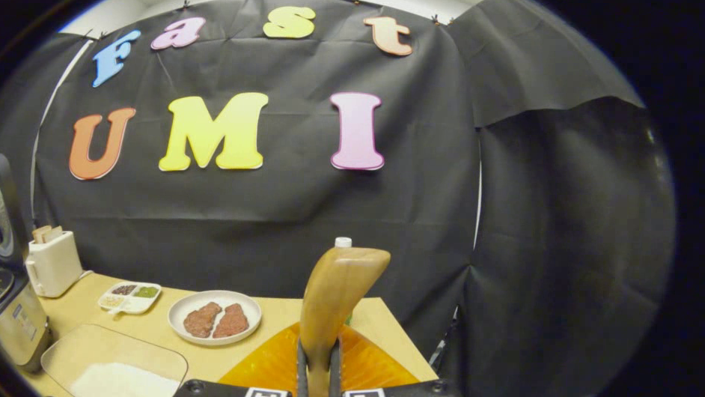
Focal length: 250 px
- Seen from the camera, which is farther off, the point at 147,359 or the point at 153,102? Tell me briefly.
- The point at 153,102 lies farther out.
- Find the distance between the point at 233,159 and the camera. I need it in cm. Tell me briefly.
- 68.2 centimeters.
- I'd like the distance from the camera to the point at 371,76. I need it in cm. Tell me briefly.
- I'd say 78.2 centimeters.
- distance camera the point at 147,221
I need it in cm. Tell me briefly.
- Estimated at 56.3 centimeters.
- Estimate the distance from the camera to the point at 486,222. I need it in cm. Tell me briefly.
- 78.6 centimeters.
